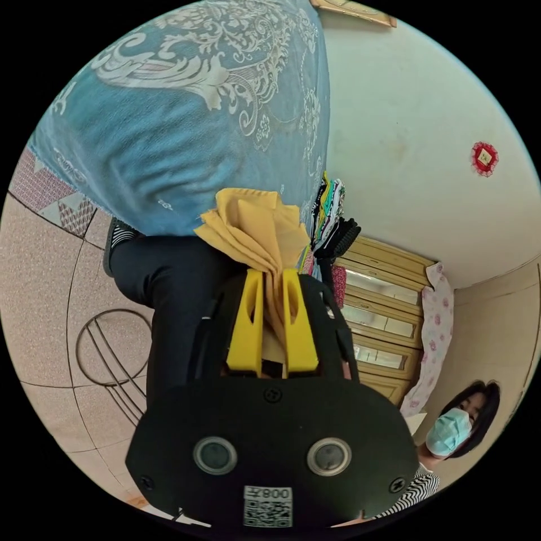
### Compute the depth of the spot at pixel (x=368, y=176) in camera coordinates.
114.2 cm

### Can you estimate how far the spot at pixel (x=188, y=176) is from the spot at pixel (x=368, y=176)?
161.2 cm

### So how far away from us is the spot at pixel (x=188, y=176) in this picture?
14.6 cm

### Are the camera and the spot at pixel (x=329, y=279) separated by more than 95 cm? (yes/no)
yes

